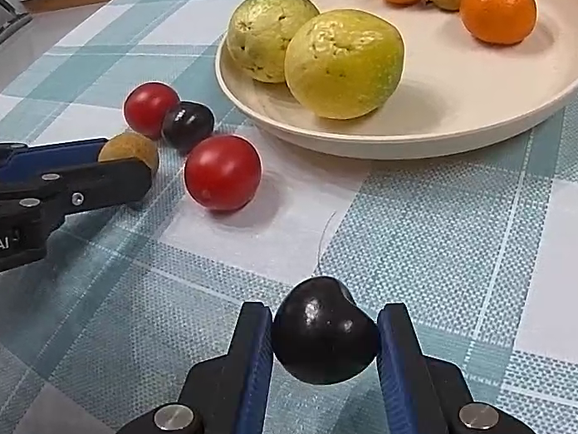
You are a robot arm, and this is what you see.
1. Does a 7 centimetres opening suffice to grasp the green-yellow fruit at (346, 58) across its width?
yes
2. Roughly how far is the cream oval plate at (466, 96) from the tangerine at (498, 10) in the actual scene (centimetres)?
Estimated: 5 centimetres.
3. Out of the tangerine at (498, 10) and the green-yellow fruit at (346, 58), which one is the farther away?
The tangerine.
